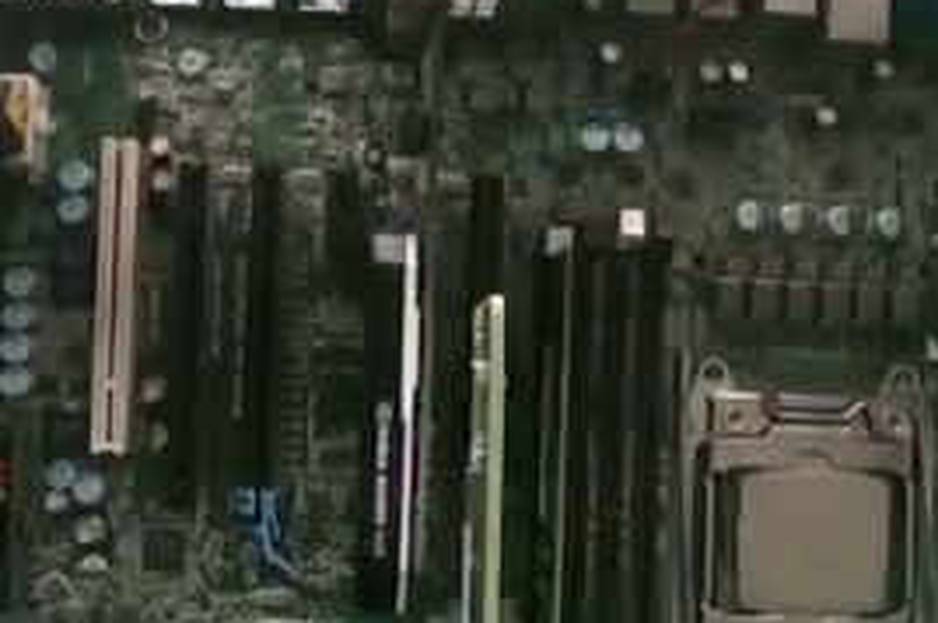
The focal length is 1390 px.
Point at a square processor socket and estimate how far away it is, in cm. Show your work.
Pixel: (799, 488)
Endpoints: (684, 537), (925, 537)
Apparent size = 925 - 684 = 241 px
True size ~ 7.0 cm
Distance = focal length * true size / apparent size = 1390 * 7.0 / 241 = 40.4 cm
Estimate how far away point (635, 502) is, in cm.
39.4
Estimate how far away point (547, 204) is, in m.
0.397
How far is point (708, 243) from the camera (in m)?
0.400
